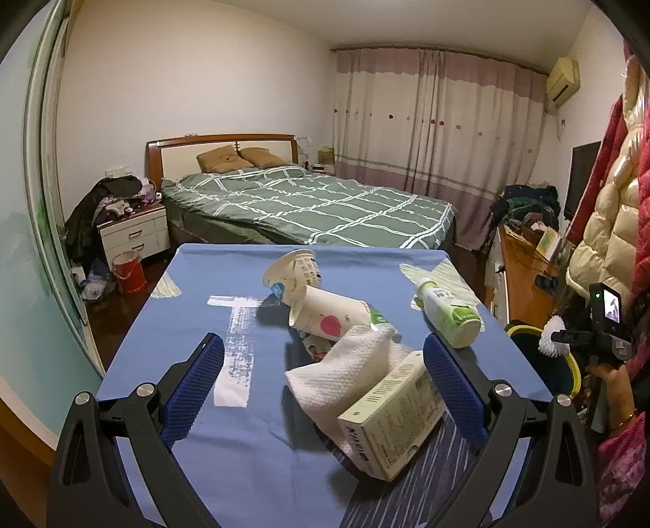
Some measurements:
Input: Which of these two is further from the camera: the point at (489, 154), the point at (163, 84)?
Output: the point at (489, 154)
Input: Estimate the extra distance from the camera to the point at (293, 156) compared with the point at (302, 443). Round it.
Output: 3.0 metres
Input: What's the camera's distance to the point at (260, 108)? Round it.
Output: 2.5 metres
Input: Pick the nearer of the point at (284, 472) and the point at (231, 213).
Output: the point at (284, 472)
